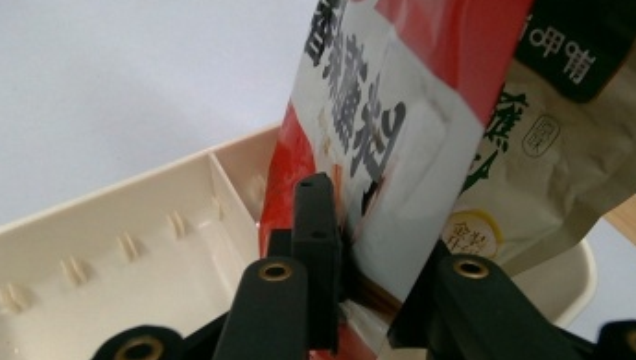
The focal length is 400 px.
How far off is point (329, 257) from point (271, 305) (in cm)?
1.7

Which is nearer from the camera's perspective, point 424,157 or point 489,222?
point 424,157

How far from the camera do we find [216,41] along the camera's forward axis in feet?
1.023

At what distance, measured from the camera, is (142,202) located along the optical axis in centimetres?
18.3

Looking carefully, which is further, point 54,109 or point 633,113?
point 54,109

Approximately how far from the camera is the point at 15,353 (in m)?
0.171

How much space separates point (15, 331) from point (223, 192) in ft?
0.360

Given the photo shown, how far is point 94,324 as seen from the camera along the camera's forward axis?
7.23 inches

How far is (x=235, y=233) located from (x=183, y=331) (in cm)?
5.2

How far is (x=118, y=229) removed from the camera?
0.610 ft

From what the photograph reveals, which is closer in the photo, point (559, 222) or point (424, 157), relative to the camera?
point (424, 157)

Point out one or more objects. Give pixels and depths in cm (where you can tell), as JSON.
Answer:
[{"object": "tray", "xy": [109, 263], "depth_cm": 19.4}, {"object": "packet", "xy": [421, 96]}]

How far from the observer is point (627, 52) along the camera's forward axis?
0.106 meters

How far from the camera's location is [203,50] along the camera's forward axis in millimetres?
303

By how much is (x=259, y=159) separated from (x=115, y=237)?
0.079 m

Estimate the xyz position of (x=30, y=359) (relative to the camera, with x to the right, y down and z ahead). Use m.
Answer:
(-0.125, 0.078, 0.172)

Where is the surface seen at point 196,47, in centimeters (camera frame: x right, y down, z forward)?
(-9.3, -10.1, 30.4)

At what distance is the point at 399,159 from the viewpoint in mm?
68
